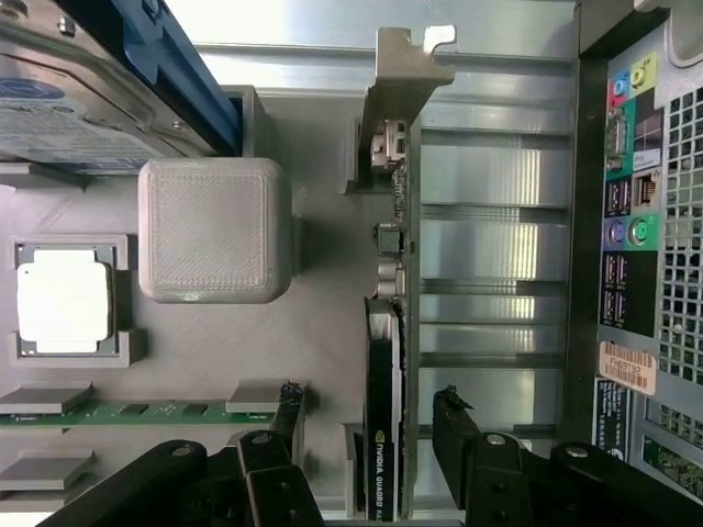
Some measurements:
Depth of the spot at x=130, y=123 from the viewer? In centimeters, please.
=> 13.3
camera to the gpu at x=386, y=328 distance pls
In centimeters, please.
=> 15.2
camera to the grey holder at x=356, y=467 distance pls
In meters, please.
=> 0.193
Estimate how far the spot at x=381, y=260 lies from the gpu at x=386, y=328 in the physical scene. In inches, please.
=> 1.0
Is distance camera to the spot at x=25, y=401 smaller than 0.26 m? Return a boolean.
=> True
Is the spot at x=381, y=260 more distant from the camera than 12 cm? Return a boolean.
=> True
